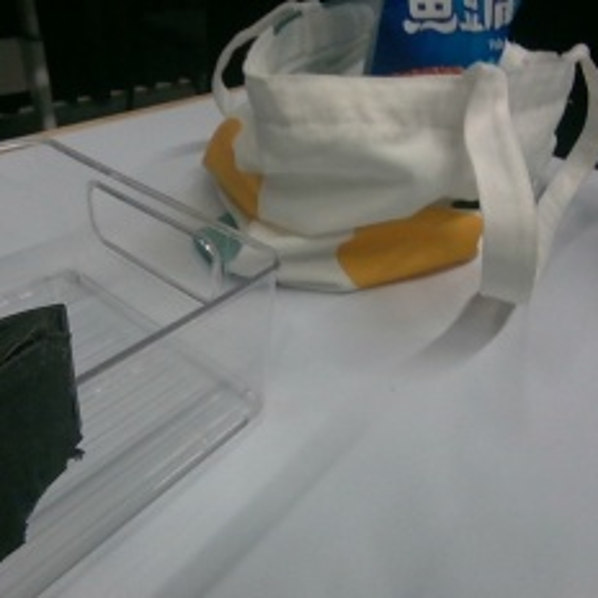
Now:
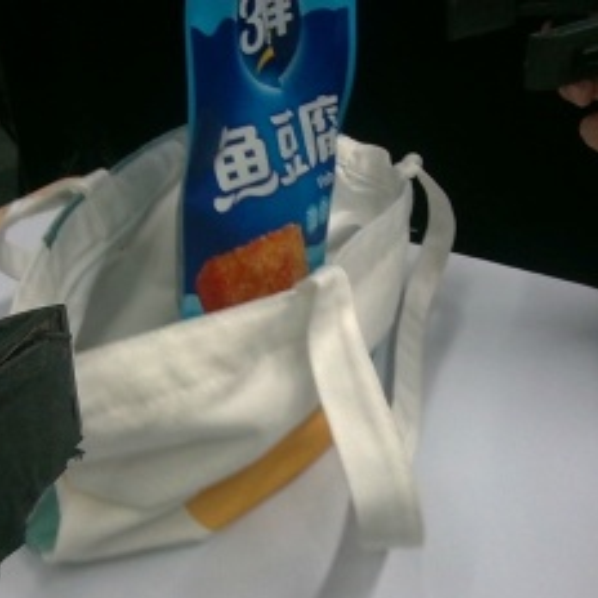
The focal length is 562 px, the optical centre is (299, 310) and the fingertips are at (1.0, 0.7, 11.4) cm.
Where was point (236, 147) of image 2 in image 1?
out of view
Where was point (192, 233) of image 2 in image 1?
[382, 43]
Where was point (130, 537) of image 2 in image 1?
[291, 266]
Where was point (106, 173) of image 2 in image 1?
[319, 5]
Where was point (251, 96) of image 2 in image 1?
out of view
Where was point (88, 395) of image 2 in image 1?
[296, 109]
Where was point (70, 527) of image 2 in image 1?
[252, 239]
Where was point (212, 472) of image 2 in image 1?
[370, 214]
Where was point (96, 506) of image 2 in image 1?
[273, 231]
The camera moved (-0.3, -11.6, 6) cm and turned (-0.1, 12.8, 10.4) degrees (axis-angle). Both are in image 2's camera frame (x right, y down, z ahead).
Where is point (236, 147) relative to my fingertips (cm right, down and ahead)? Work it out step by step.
Match in image 1: out of view, so can't triangulate
Depth ≈ 26.7 cm
Right of the camera = (x − centre x) × depth ÷ focal length = (236 − 299) × 26.7 ÷ 562 = -3.0 cm
Down from the camera = (y − centre y) × depth ÷ focal length = (147 − 310) × 26.7 ÷ 562 = -7.7 cm
Offset = (right, down, depth) − fingertips = (-3.0, -7.7, 26.7) − (1.0, 0.7, 11.4) = (-4.0, -8.4, 15.3) cm
Between the fingers? no
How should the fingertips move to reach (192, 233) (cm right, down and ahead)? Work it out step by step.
Match in image 1: (382, 43)
Lens distortion: small
With the camera's turn undone = (382, 43) rotated by (0.1, -12.8, -10.4) degrees = (207, 42)
Shift in y = 42 − 233 = -191 px
Pixels from centre = 42 − 310 = -268 px
Depth = (focal length × move down − pixels from centre × move ahead) ÷ shift = (562 × (-11.6) − (-268) × 6) ÷ (-191) = (-6519.2 − (-1608)) ÷ (-191) = -4911.2 ÷ (-191) = 25.7 cm
Right of the camera = (x − centre x) × depth ÷ focal length = (192 − 299) × 25.7 ÷ 562 = -4.9 cm
Down from the camera = (y − centre y) × depth ÷ focal length = (233 − 310) × 25.7 ÷ 562 = -3.5 cm
Offset = (right, down, depth) − fingertips = (-4.9, -3.5, 25.7) − (1.0, 0.7, 11.4) = (-5.9, -4.2, 14.3) cm
Between the fingers? no
